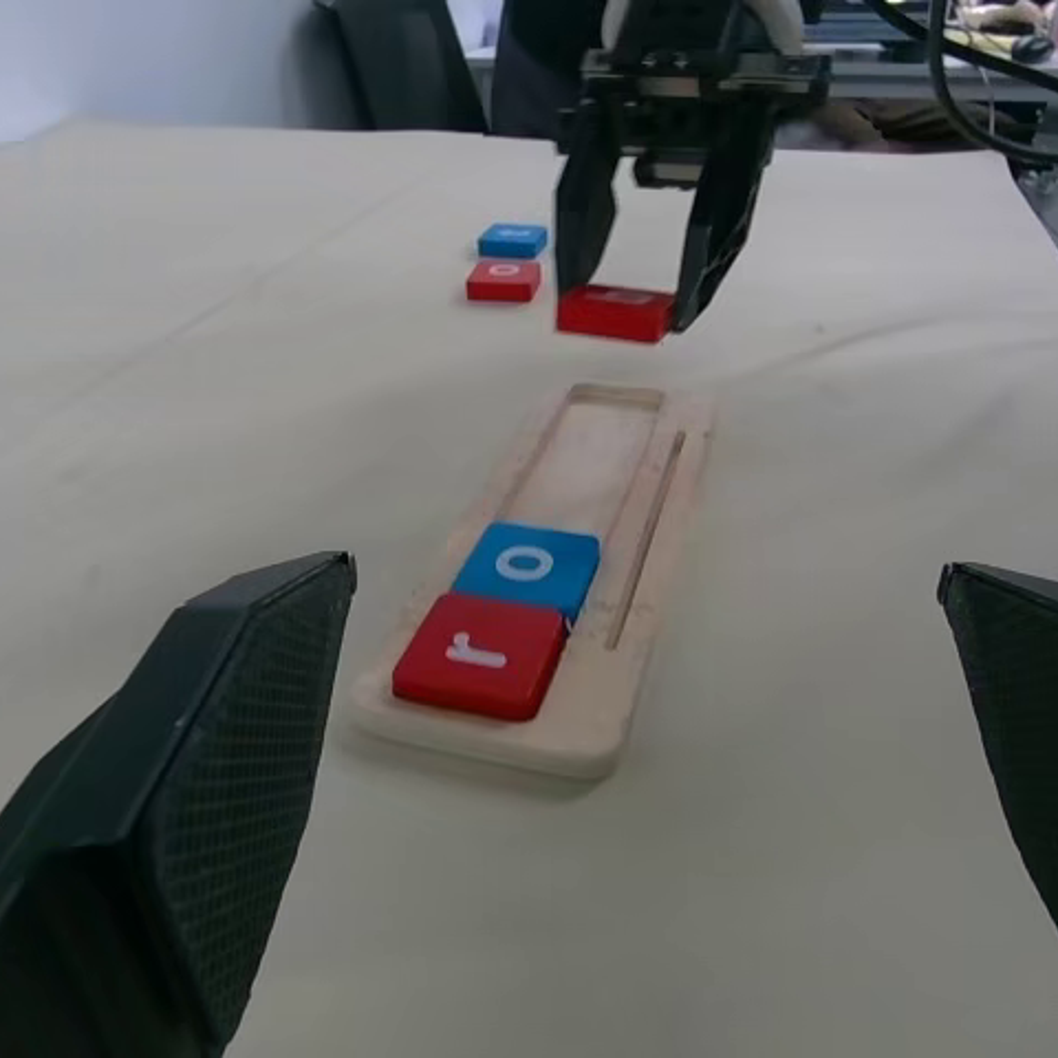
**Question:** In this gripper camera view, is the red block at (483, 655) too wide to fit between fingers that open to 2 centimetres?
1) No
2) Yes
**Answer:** 2

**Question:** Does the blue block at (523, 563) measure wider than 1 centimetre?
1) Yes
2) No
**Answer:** 1

